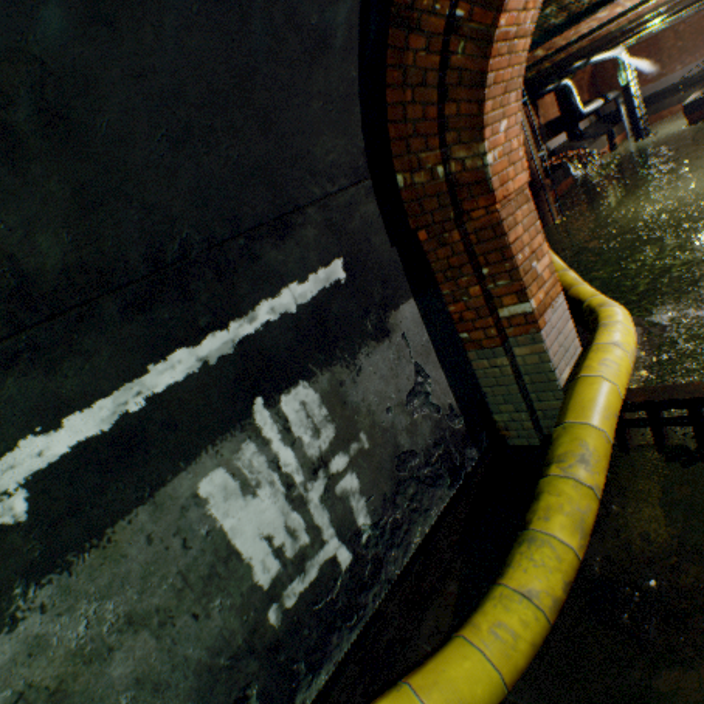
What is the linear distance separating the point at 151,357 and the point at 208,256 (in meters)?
0.61

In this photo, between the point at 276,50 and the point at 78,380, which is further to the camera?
the point at 276,50

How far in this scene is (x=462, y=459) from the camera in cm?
420

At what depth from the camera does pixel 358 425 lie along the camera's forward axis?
3397 mm

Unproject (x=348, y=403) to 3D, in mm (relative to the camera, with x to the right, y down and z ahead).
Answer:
(-20, 362, 3348)

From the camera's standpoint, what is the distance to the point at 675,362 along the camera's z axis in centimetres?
534

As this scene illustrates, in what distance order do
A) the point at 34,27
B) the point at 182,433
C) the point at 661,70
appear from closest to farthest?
1. the point at 34,27
2. the point at 182,433
3. the point at 661,70

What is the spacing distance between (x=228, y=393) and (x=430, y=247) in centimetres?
215

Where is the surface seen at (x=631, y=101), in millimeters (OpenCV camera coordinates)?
(17687, -15657, 31440)

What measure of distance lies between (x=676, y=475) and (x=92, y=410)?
421 cm

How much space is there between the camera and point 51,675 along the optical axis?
79.0 inches

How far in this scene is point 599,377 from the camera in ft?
12.8

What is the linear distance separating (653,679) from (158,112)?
3.98 m

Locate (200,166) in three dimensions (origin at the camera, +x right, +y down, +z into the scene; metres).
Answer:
(-0.75, -0.91, 2.56)

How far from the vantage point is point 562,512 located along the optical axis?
3.23 metres

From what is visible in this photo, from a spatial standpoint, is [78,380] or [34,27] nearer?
[34,27]

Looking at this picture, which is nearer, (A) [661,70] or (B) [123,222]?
(B) [123,222]

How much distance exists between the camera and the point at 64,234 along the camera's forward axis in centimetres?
212

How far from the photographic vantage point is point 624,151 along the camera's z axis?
35839mm

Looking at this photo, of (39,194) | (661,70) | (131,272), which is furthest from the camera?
(661,70)

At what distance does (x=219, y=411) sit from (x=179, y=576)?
831 millimetres

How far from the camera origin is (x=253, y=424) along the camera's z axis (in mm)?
2814

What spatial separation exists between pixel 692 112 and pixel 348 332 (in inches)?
1345
